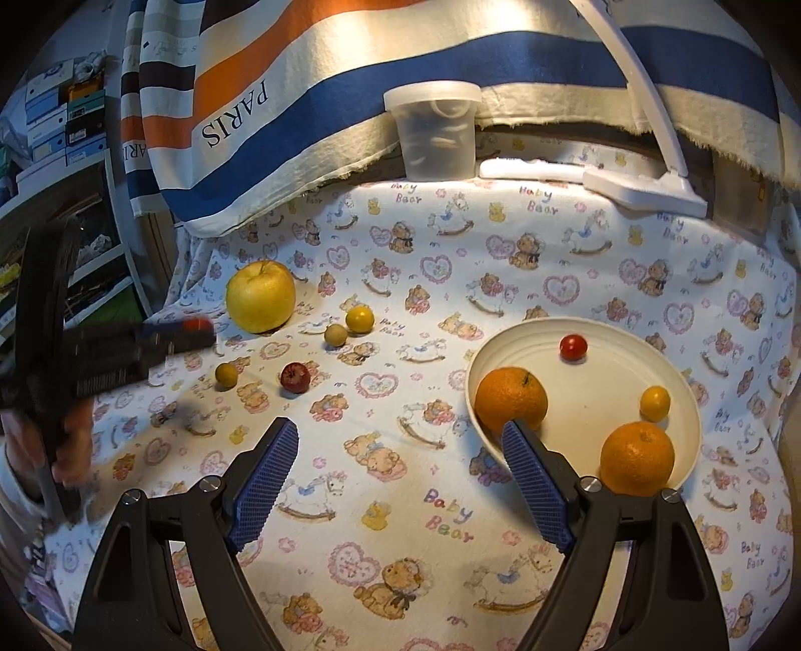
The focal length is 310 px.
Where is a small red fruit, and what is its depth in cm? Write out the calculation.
Pixel: (296, 378)
Endpoints: (292, 392), (299, 362)
Apparent size = √((299 - 292)² + (392 - 362)²) = 31 px
Physical size ≈ 2.6 cm
Depth = focal length · physical size / apparent size = 310 · 2.6 / 31 = 26.0 cm
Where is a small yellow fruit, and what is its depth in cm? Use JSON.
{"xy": [360, 319], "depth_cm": 31.2}
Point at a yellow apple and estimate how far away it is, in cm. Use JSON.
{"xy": [260, 295], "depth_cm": 30.6}
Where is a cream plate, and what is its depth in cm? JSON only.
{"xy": [593, 396], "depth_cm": 20.5}
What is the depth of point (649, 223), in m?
0.185
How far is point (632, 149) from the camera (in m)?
0.229
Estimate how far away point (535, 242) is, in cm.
25.0
